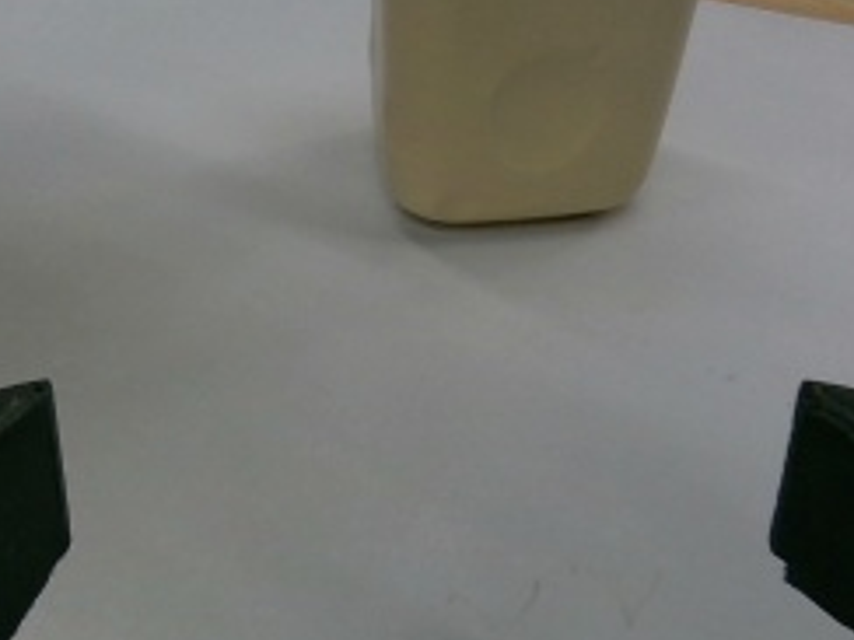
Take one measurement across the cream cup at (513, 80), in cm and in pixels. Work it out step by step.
Physical span ≈ 8.0 cm
Edges: (376, 80), (673, 80)
Apparent span = 673 − 376 = 297 px
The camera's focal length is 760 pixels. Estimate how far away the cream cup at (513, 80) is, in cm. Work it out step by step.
Distance = focal length × physical span / apparent span = 760 × 8.0 / 297 = 20.5 cm
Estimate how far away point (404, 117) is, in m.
0.213
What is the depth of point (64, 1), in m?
0.396
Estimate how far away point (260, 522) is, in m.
0.169
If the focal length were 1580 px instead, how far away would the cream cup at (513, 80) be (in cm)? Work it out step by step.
Distance = focal length × physical span / apparent span = 1580 × 8.0 / 297 = 42.6 cm
